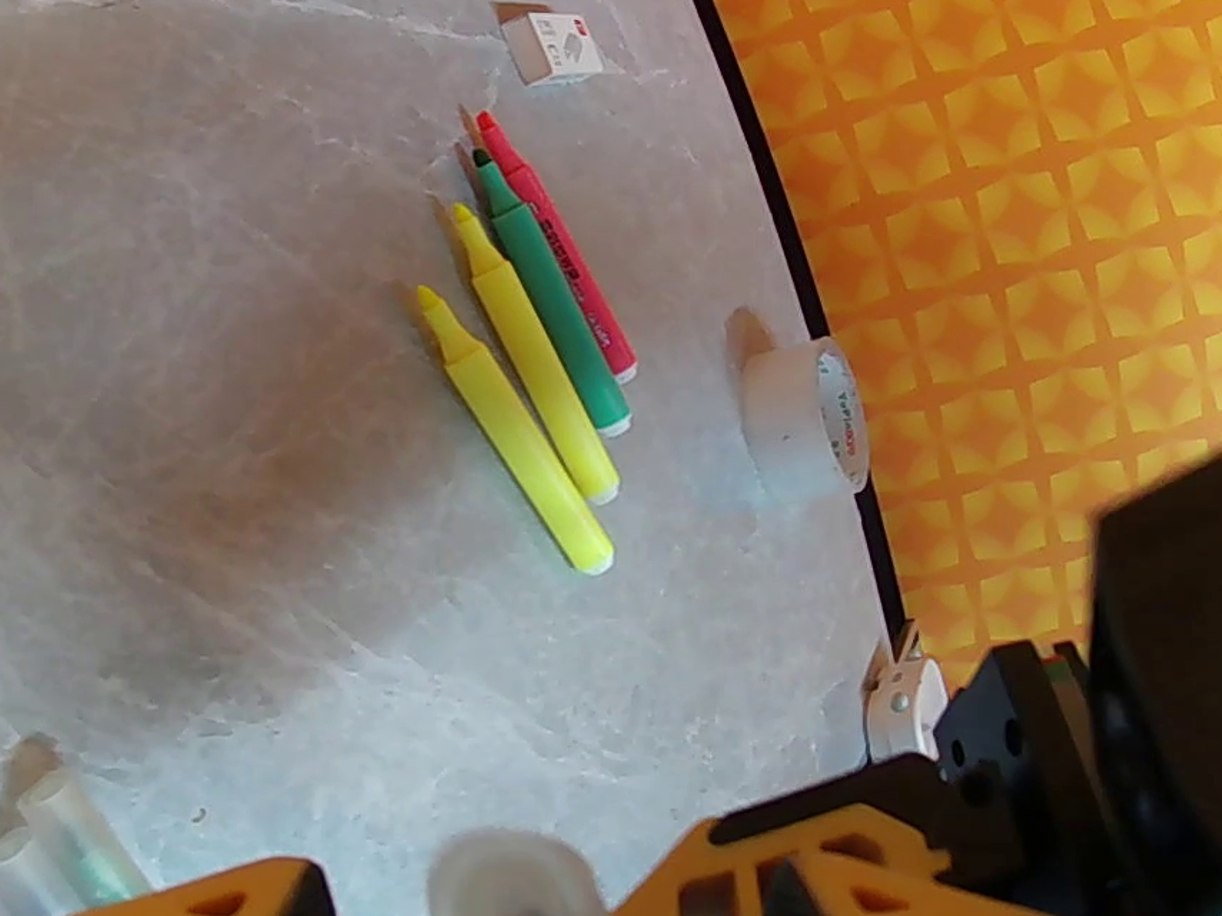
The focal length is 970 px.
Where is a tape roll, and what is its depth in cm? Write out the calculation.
Pixel: (802, 407)
Edges: (789, 347), (817, 496)
Apparent size = √((817 − 789)² + (496 − 347)²) = 152 px
Physical size ≈ 8.3 cm
Depth = focal length × physical size ÷ apparent size = 970 × 8.3 ÷ 152 = 53.0 cm
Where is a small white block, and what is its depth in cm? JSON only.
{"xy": [554, 50], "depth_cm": 40.0}
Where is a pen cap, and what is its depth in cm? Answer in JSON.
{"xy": [515, 905], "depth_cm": 8.1}
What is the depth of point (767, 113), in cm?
70.5
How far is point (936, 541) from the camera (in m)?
0.729
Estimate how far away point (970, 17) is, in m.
0.606
